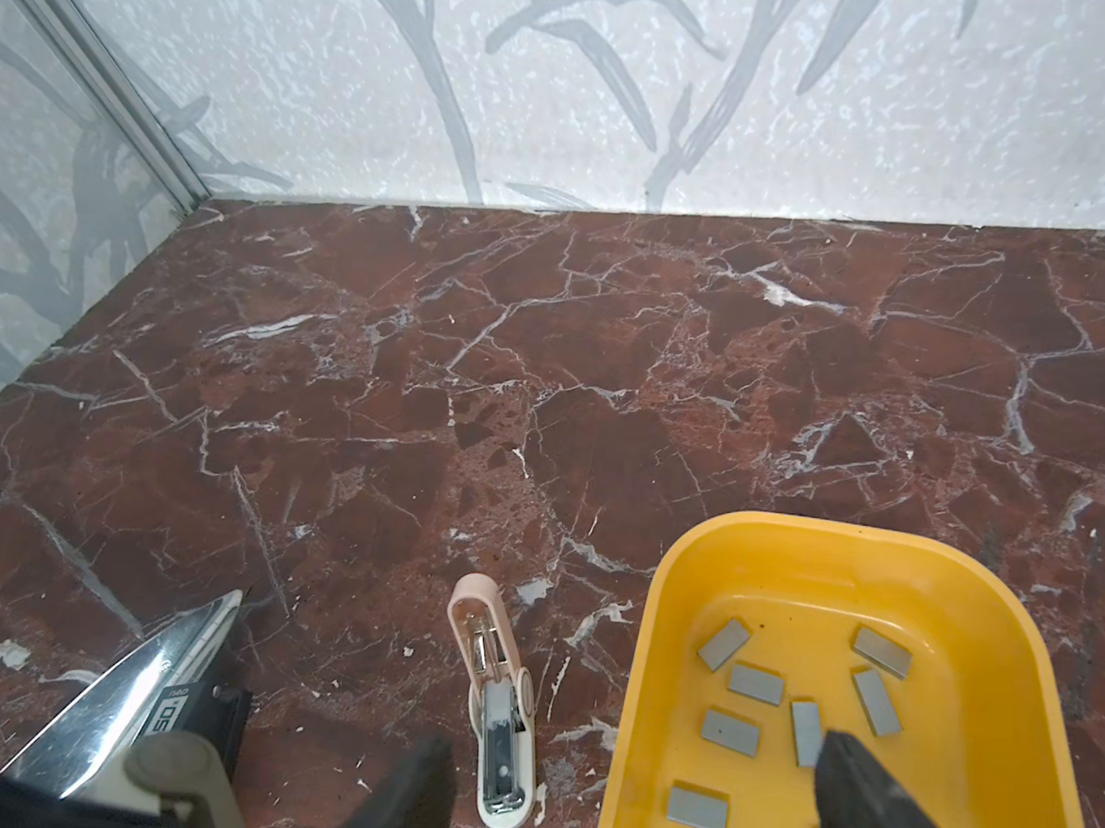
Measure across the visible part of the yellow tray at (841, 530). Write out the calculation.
Real span ≈ 16.8 cm
Edge pixels: (621, 719), (1062, 719)
Span in the image = 1062 - 621 = 441 px
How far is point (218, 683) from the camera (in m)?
0.318
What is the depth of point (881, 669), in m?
0.282
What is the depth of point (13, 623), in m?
0.360
